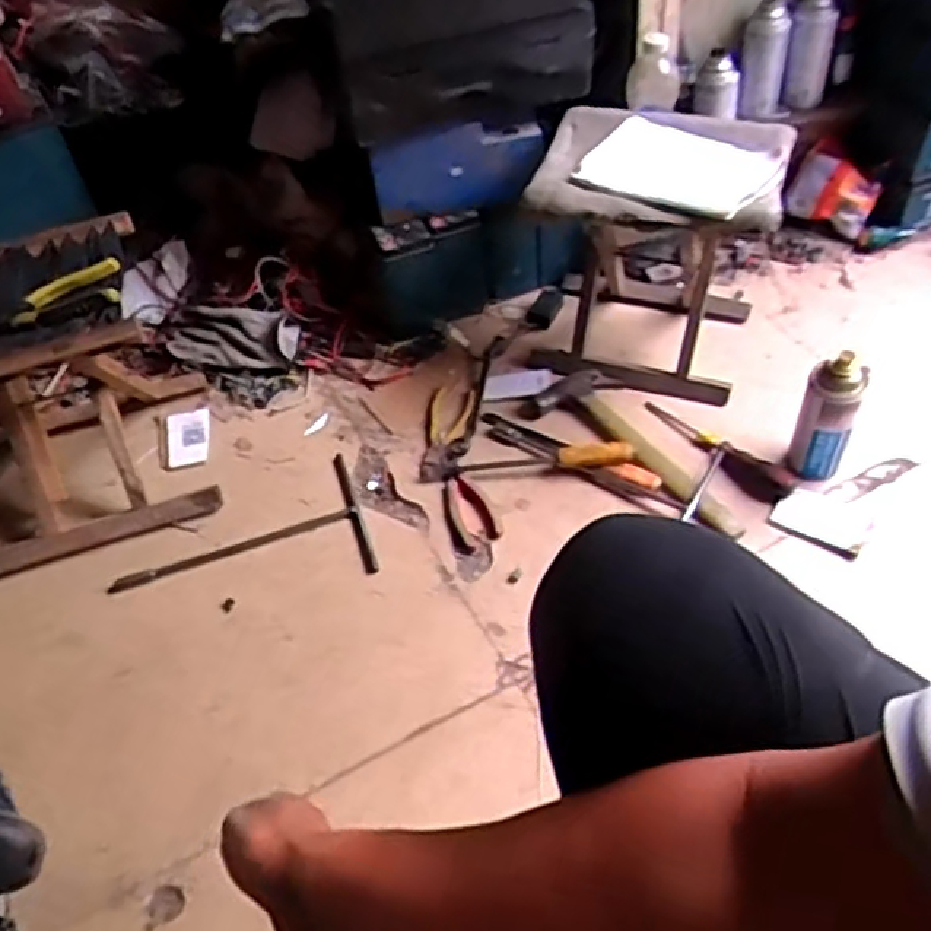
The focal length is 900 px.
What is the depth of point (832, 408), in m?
1.03
